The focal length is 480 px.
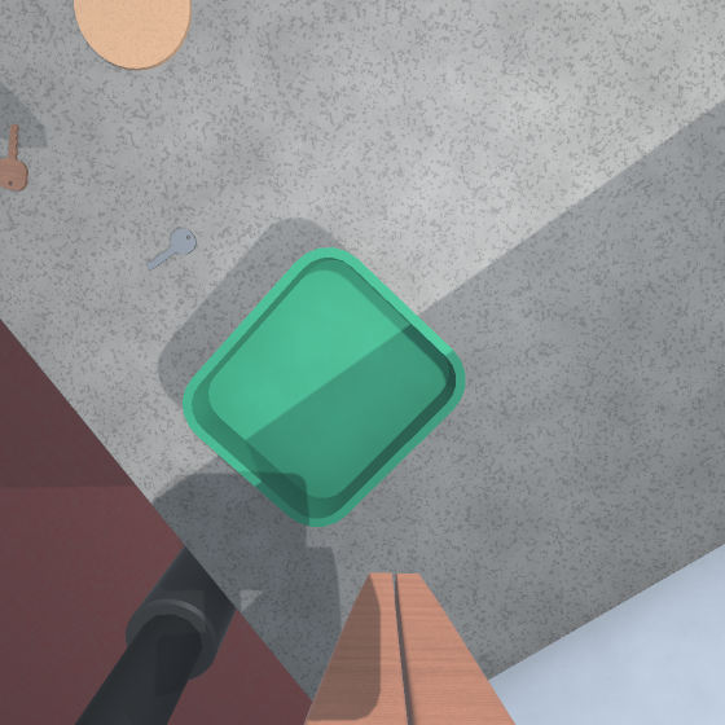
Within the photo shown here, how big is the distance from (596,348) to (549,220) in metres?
0.118

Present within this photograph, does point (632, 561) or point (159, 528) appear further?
point (159, 528)

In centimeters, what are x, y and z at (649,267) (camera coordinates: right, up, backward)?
(24.2, 8.0, -40.7)

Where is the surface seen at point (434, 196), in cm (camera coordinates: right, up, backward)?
(6.0, 14.0, -40.4)

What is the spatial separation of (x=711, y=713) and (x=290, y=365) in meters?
0.406

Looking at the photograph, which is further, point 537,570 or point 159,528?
point 159,528

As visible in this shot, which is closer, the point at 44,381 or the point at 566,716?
the point at 566,716

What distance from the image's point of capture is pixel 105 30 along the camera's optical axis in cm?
38.9

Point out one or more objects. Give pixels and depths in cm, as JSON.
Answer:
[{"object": "coaster", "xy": [135, 30], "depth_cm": 38.8}, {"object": "key", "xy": [178, 246], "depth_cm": 41.6}, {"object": "tray", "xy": [324, 389], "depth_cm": 43.1}]

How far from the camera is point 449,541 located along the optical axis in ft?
1.489

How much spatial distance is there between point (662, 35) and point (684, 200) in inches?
5.03

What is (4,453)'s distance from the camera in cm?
126.8

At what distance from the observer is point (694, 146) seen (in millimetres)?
390

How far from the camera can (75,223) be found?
419 mm

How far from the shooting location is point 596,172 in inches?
15.60

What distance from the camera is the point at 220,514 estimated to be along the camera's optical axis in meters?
0.458

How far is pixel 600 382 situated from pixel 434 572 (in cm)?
23.4

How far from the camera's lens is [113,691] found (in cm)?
36.7
